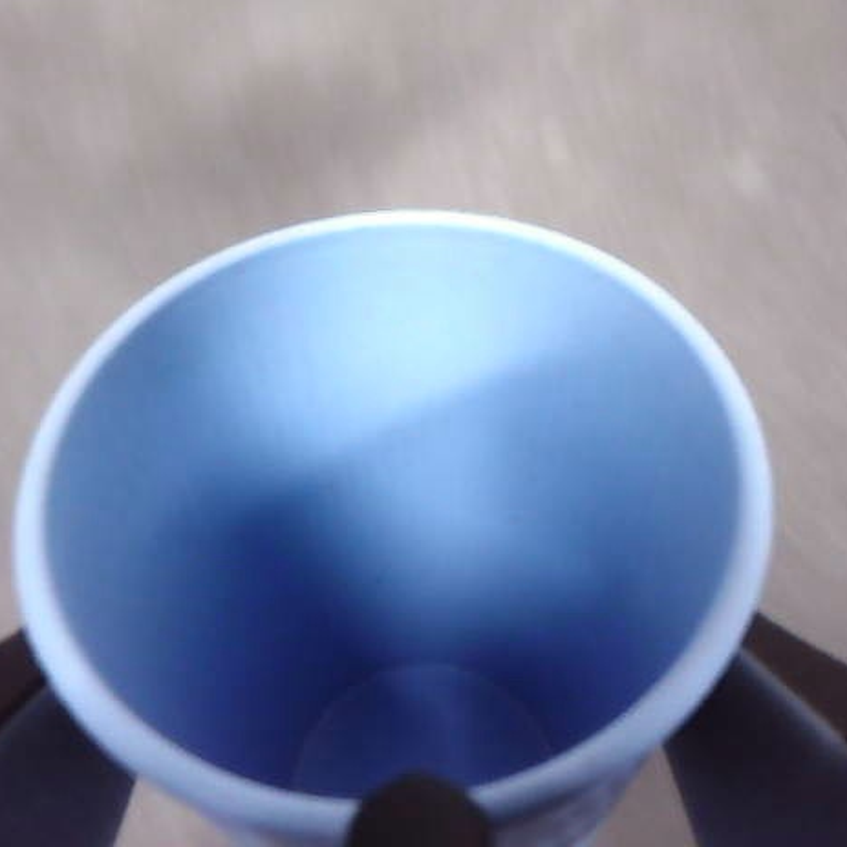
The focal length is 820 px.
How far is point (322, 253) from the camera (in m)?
0.103
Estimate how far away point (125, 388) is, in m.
0.094
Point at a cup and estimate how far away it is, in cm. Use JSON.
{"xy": [392, 518], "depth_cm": 13.5}
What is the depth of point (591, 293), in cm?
9.8
